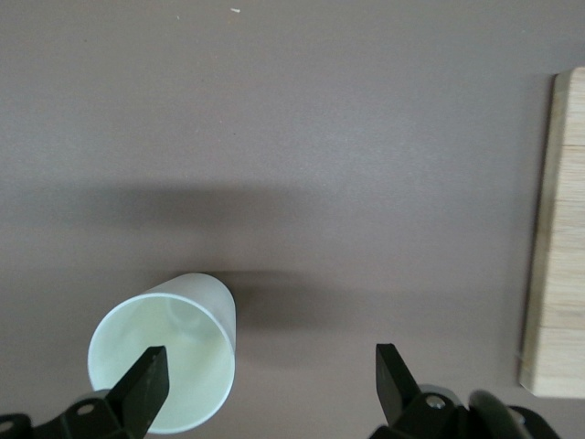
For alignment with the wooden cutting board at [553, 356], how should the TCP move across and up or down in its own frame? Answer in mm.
The in-plane displacement from the gripper axis to the wooden cutting board at [553, 356] amounts to 202 millimetres right and 50 millimetres down.
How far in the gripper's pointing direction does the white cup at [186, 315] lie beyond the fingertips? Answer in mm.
The along-axis distance from the fingertips to the white cup at [186, 315] works out to 94 millimetres.
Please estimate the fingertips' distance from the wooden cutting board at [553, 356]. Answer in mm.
The wooden cutting board at [553, 356] is located 225 millimetres from the end effector's fingertips.
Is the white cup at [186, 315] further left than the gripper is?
Yes
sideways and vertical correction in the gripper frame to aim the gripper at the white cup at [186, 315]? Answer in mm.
The in-plane displacement from the gripper axis to the white cup at [186, 315] amounts to 68 millimetres left and 20 millimetres down.
